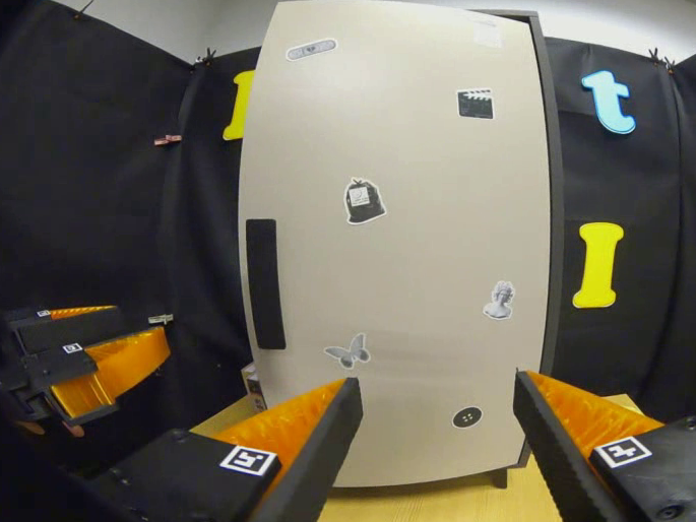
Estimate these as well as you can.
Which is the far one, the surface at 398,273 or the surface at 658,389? The surface at 658,389
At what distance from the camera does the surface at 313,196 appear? About 35.7 centimetres
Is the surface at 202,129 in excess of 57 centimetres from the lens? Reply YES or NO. YES
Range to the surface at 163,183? About 97.6 centimetres
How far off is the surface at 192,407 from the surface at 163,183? About 91.5 centimetres
